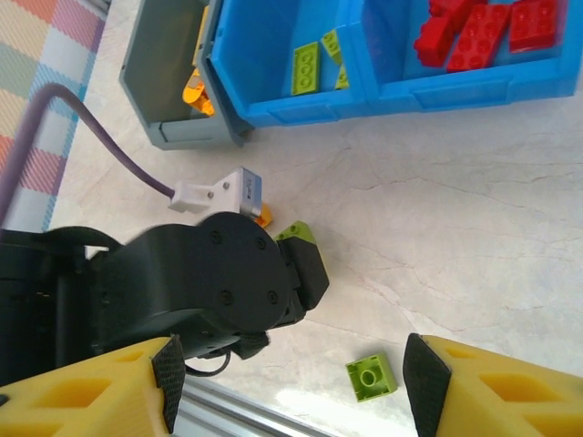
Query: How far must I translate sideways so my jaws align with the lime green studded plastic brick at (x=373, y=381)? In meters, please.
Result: Right by 0.070 meters.
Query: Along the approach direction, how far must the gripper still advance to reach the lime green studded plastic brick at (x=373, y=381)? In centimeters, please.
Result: 14.0 centimeters.
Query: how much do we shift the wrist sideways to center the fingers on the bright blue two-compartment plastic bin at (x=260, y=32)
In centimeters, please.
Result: Left by 3.5 centimeters.
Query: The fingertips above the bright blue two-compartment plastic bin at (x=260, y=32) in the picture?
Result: No.
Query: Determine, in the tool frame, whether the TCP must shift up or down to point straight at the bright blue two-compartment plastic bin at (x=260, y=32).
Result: Up.
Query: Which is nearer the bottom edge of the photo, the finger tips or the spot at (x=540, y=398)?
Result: The spot at (x=540, y=398).
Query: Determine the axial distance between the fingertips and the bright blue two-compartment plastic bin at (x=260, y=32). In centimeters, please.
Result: 39.5 centimeters.
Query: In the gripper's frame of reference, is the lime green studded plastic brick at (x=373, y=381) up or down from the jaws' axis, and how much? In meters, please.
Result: Down by 0.181 meters.
